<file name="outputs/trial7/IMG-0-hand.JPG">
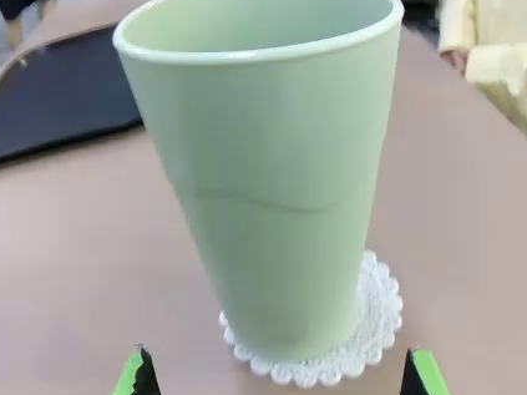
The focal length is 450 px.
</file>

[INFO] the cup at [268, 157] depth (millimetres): 117
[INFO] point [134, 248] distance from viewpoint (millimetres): 278
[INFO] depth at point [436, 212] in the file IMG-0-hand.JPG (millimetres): 274
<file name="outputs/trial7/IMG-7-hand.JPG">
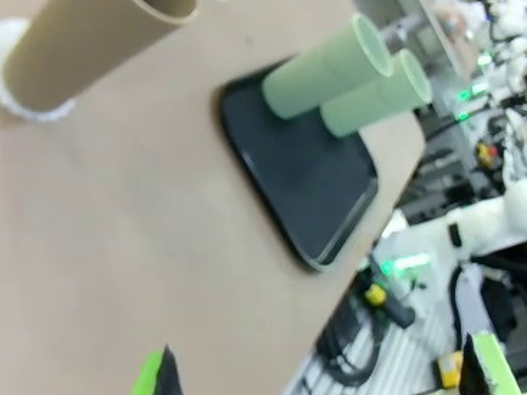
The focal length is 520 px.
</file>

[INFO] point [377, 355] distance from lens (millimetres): 971
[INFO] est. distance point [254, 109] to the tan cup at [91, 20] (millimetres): 365
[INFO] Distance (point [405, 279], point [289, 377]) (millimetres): 658
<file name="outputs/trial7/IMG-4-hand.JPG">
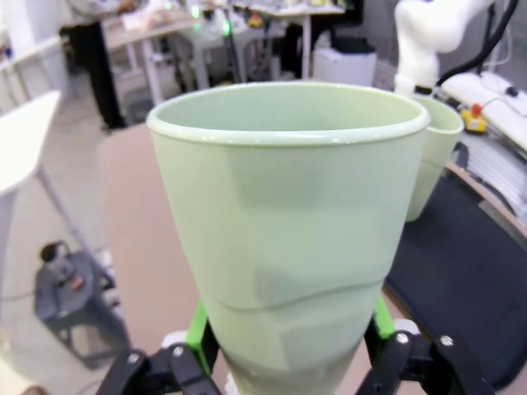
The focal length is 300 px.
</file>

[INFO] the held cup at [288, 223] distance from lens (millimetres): 65
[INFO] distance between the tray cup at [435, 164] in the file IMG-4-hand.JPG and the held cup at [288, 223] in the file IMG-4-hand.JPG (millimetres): 318
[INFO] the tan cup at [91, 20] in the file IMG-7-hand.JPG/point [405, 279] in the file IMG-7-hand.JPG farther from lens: point [405, 279] in the file IMG-7-hand.JPG
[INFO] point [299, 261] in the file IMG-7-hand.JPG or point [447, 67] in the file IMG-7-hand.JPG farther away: point [447, 67] in the file IMG-7-hand.JPG
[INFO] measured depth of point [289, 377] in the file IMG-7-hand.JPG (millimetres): 531
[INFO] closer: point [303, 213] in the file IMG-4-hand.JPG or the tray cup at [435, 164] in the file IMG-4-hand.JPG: point [303, 213] in the file IMG-4-hand.JPG
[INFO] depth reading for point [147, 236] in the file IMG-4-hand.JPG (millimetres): 398
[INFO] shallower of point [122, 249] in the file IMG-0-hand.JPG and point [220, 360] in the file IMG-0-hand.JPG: point [220, 360] in the file IMG-0-hand.JPG
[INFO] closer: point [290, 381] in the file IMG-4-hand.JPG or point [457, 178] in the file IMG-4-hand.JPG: point [290, 381] in the file IMG-4-hand.JPG
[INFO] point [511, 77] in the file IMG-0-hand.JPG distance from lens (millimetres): 490
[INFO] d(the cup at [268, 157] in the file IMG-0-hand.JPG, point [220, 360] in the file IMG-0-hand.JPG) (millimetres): 133
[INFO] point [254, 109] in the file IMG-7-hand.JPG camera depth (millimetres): 666
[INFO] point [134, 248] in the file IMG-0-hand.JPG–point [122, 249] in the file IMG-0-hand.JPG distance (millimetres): 9
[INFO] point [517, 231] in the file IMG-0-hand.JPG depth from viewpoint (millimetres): 254
